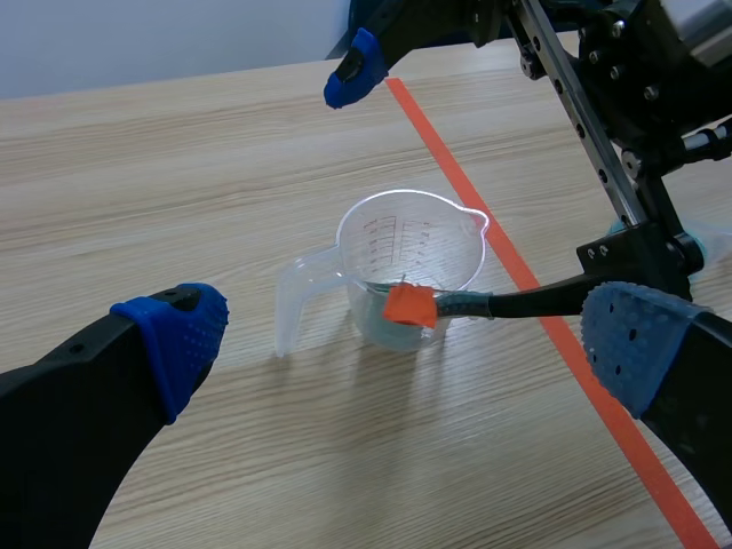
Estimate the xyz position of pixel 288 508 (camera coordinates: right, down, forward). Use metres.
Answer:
(-0.048, 0.134, 0.267)

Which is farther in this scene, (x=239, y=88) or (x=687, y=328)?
(x=239, y=88)

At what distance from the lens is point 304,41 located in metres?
1.023

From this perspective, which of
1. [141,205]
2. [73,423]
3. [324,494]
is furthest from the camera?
[141,205]

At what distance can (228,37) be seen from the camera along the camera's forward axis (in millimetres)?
1031

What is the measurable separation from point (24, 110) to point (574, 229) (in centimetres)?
58.2

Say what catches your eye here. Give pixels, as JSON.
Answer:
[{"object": "clear measuring cup", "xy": [366, 245]}]

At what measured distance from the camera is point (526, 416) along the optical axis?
30.7 centimetres

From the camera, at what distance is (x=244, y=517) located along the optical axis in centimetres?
26.3

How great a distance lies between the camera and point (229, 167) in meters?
0.443

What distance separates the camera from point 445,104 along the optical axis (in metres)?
0.525

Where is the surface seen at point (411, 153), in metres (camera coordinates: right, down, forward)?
(0.043, -0.135, 0.469)

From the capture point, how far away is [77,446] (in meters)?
0.071

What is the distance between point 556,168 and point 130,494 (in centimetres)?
46.3

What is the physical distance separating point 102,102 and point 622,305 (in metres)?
0.572

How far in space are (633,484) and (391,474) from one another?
0.154 m

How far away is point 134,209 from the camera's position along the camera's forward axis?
0.403 metres

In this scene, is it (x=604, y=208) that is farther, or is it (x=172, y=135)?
(x=172, y=135)
